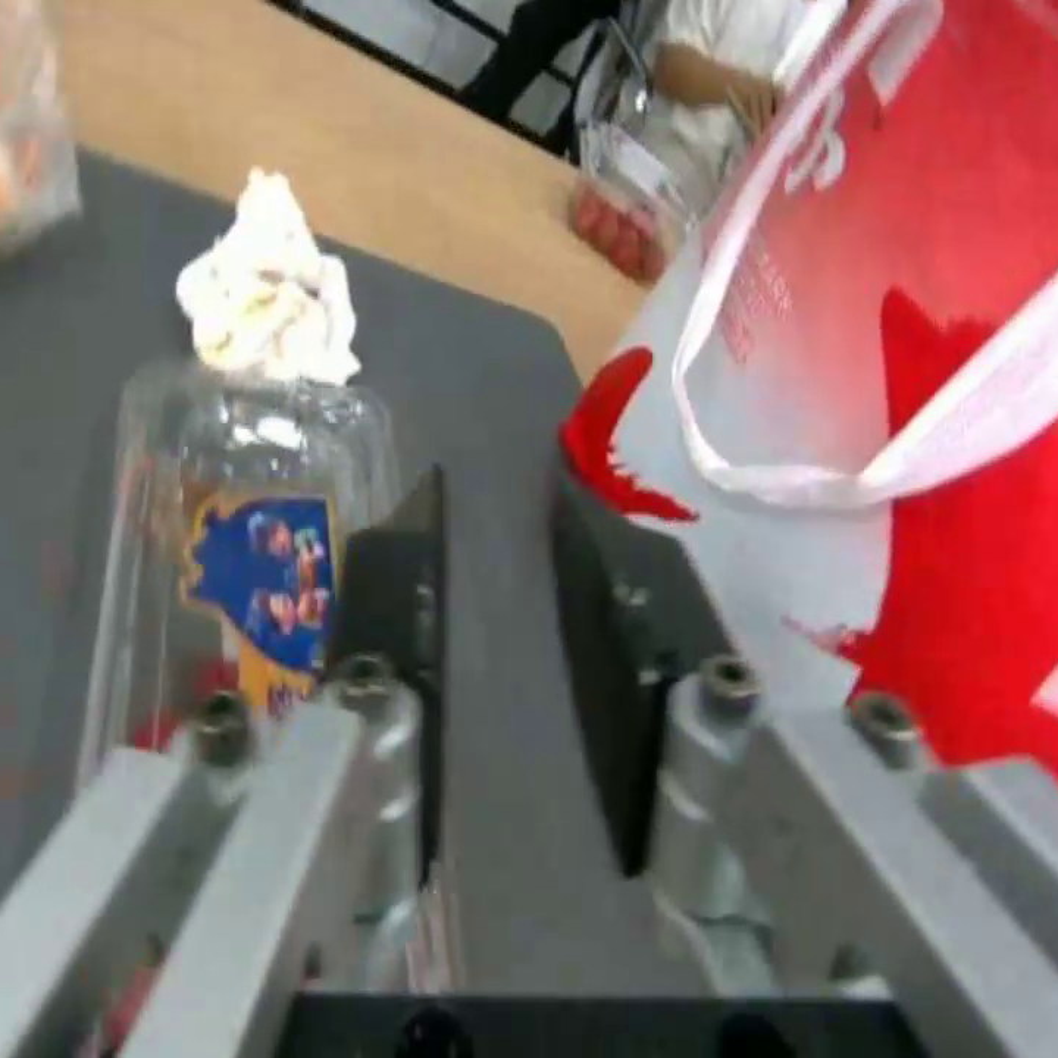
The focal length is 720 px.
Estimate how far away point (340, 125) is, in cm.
55.1
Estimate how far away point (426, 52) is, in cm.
289.6
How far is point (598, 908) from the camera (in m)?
0.284
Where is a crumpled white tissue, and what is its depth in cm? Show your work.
Location: (269, 293)
Endpoints: (176, 299), (343, 267)
Size in pixels = sqrt((343 - 176)**2 + (299 - 267)**2) = 170 px
Actual size ~ 8.9 cm
Distance = focal length * actual size / size in pixels = 720 * 8.9 / 170 = 37.7 cm
